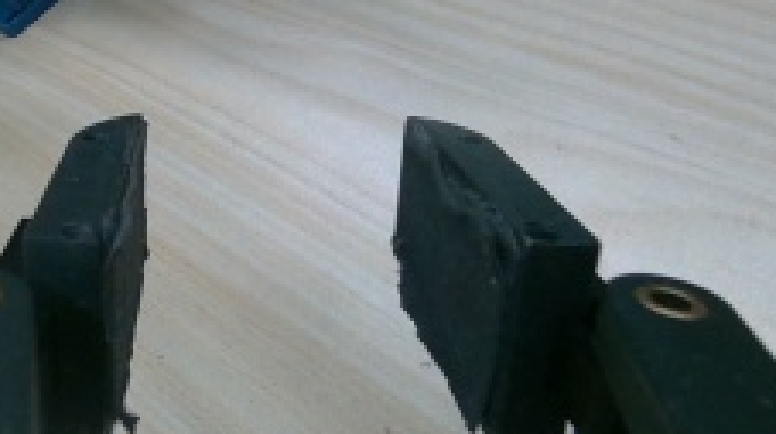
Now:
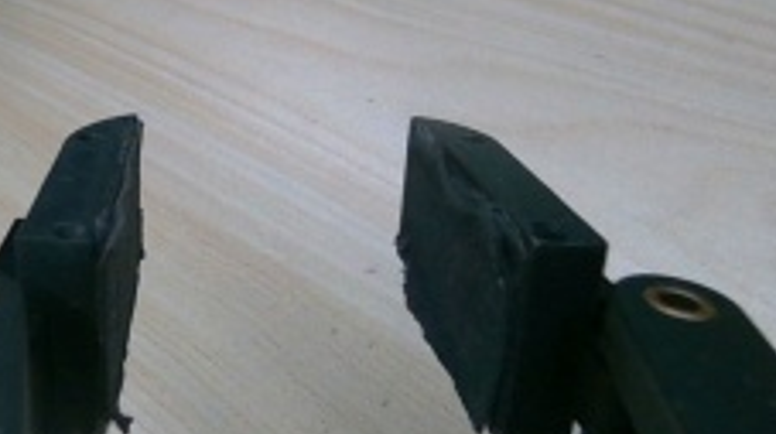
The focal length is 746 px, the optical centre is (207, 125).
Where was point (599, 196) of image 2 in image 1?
hidden
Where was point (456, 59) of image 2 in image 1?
[518, 132]
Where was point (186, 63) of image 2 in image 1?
[230, 120]
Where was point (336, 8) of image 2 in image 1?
[389, 69]
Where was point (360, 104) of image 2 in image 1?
hidden
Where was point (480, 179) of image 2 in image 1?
on the gripper
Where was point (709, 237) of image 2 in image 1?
out of view
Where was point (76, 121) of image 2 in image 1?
hidden
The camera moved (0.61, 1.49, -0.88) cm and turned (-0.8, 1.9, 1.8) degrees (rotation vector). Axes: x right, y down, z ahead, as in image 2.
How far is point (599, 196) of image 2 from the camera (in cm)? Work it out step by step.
Same point in image 1: hidden, so can't triangulate
Estimated depth ≈ 16.8 cm
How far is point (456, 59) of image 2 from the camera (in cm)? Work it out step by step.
Same point in image 1: (518, 132)
Lens distortion: small
Corrected for the turn = (518, 132) rotated by (0.8, -1.9, -1.8) degrees = (489, 112)
Disparity in y = 112 − 59 = 53 px
Pixels from centre = 112 − 125 = -13 px
Depth = (focal length × move down − pixels from centre × move ahead) ÷ disparity = (746 × 1.49 − (-13) × (-0.88)) ÷ 53 = (1111.54 − 11.44) ÷ 53 = 1100.1 ÷ 53 = 20.8 cm
